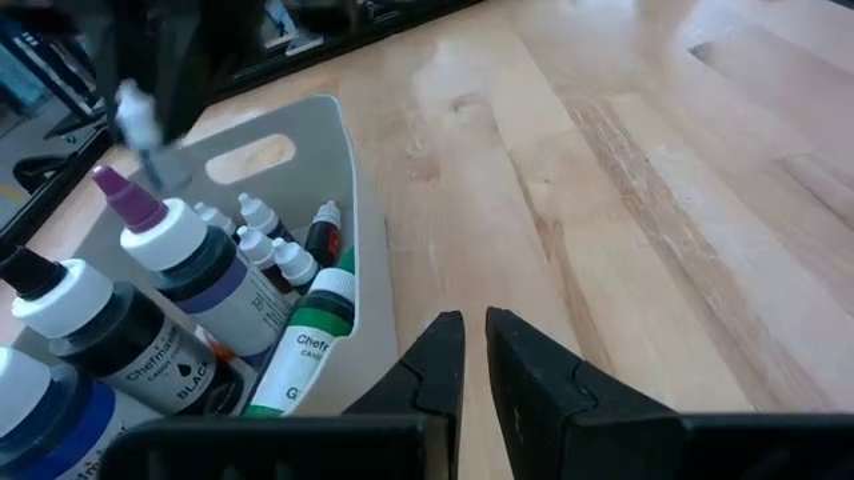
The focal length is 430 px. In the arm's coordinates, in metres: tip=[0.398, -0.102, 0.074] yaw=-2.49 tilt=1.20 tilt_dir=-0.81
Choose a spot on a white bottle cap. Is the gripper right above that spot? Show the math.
White bottle cap: pixel (58, 314)
Going straight down, the gripper lands at: (517, 447)
Error right in the picture ≈ -0.140 m
Error up in the picture ≈ 0.025 m
Picture right, in the arm's axes = (cos(yaw), sin(yaw)) = (cos(-2.49), sin(-2.49)) = (-0.795, -0.606)
Picture up, in the arm's axes = (-sin(yaw), cos(yaw)) = (0.606, -0.795)
Move = error right · picture right + error up · picture up = -0.140 · (-0.795, -0.606) + 0.025 · (0.606, -0.795) = (0.126, 0.065) m
New position = tip + move = (0.398, -0.102) + (0.126, 0.065) = (0.524, -0.037) m
Length of the move = √(0.126² + 0.065²) = 0.142 m
Lined up (within 0.02 m)? 0.142 ≥ 0.02, so no
